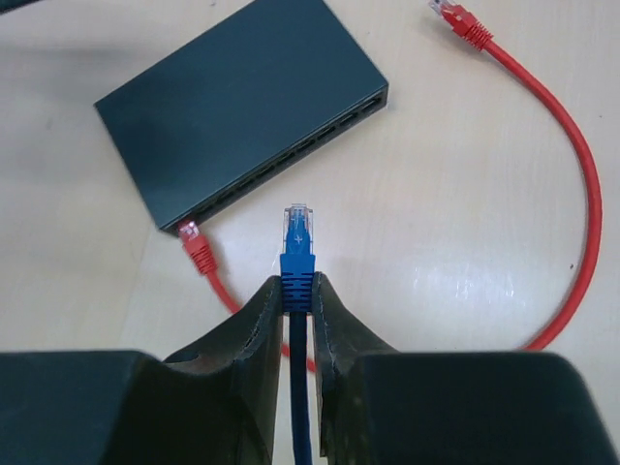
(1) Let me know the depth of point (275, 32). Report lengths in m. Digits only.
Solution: 0.235
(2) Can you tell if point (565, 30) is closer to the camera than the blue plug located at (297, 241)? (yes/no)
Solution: no
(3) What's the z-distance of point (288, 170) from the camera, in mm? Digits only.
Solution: 242
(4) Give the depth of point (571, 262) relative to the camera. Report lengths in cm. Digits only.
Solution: 21.0
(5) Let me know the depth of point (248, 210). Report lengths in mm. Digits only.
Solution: 240
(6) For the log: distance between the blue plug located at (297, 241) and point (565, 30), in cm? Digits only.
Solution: 23.0
